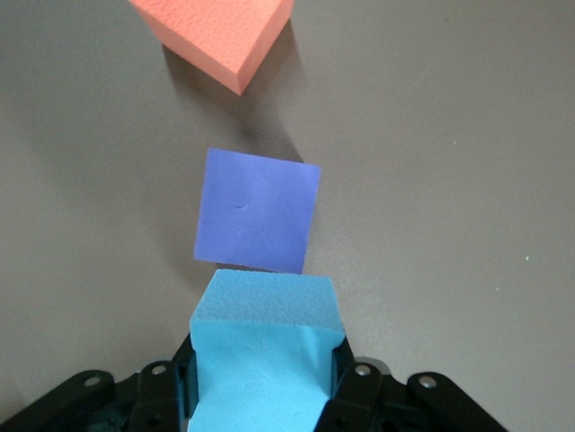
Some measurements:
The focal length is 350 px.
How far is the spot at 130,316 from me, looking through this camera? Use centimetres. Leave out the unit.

24.9

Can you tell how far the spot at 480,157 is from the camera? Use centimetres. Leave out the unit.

25.4

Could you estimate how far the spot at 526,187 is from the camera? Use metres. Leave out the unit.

0.261

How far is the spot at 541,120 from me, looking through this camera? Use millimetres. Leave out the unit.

253

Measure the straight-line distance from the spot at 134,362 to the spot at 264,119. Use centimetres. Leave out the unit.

19.9

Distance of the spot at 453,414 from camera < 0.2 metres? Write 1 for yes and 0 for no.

1

